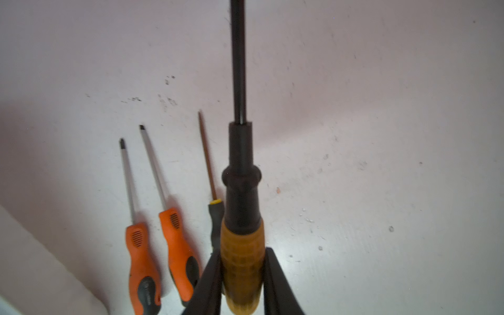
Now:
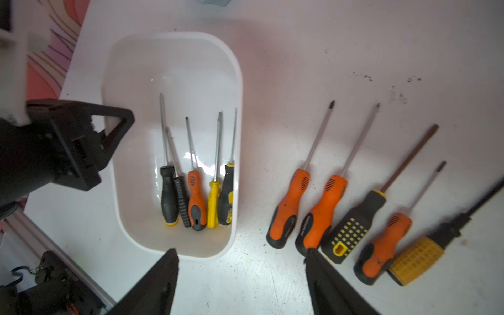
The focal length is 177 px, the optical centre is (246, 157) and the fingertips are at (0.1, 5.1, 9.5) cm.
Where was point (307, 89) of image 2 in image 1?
[93, 141]
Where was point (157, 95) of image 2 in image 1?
out of view
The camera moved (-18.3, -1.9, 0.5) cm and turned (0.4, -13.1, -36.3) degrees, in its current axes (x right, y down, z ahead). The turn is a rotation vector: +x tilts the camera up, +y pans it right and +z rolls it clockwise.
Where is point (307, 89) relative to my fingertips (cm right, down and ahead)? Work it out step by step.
Match in image 1: (93, 141)
Lens distortion: small
Without the rotation = (93, 141) rotated by (-0.4, 13.1, 36.3) degrees = (183, 80)
Disparity in x = 183 - 307 = -124 px
Pixels from centre = 183 - 246 = -63 px
Depth = (focal length * move right - pixels from centre * move ahead) / disparity = (177 * (-18.3) - (-63) * 0.5) / (-124) = (-3239.1 - (-31.5)) / (-124) = -3207.6 / (-124) = 25.9 cm
Right of the camera ~ 9.1 cm
Down from the camera ~ -9.3 cm
Offset = (right, down, depth) - fingertips = (9.1, -9.3, 25.9) - (0.1, 5.1, 9.5) = (9.0, -14.4, 16.4) cm
Between the fingers? no
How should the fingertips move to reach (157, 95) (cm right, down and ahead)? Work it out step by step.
Match in image 1: out of view, so can't triangulate
Estimated depth ~ 27.7 cm
Right of the camera ~ -13.8 cm
Down from the camera ~ -9.1 cm
Offset = (right, down, depth) - fingertips = (-13.8, -9.1, 27.7) - (0.1, 5.1, 9.5) = (-13.9, -14.2, 18.2) cm
Between the fingers? no
